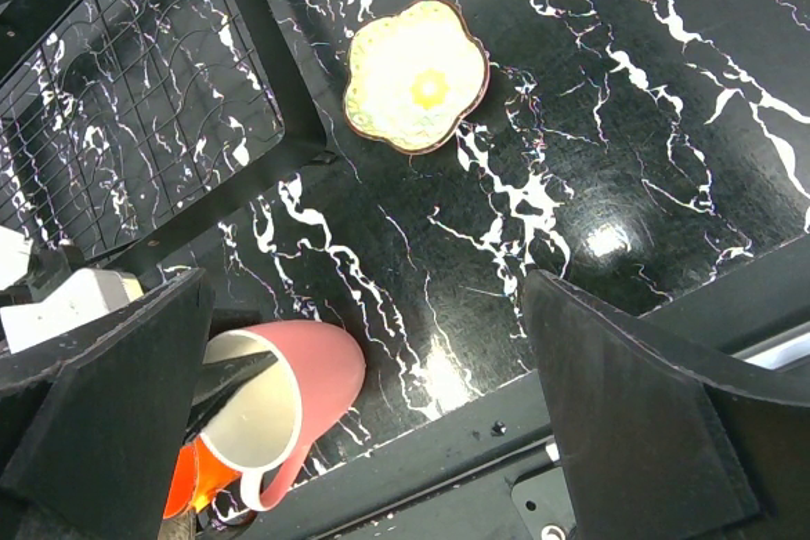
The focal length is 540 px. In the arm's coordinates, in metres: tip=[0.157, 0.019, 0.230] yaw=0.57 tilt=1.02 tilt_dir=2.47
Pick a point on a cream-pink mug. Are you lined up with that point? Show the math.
Cream-pink mug: at (267, 428)
Where the gripper would land, going straight down: (534, 264)
Gap right in the image: about -0.148 m
Gap up in the image: about -0.101 m
Image right, in the arm's axes = (cos(yaw), sin(yaw)) = (cos(0.57), sin(0.57)) = (0.842, 0.540)
Image up, in the arm's axes = (-sin(yaw), cos(yaw)) = (-0.540, 0.842)
Move = gap right * image right + gap up * image up = -0.148 * (0.842, 0.540) + (-0.101) * (-0.540, 0.842) = (-0.070, -0.165) m
New position = tip + move = (0.157, 0.019) + (-0.070, -0.165) = (0.087, -0.146) m
Distance to move = sqrt((-0.070)^2 + (-0.165)^2) = 0.179 m
Lined up (within 0.02 m)? 0.179 >= 0.02, so no
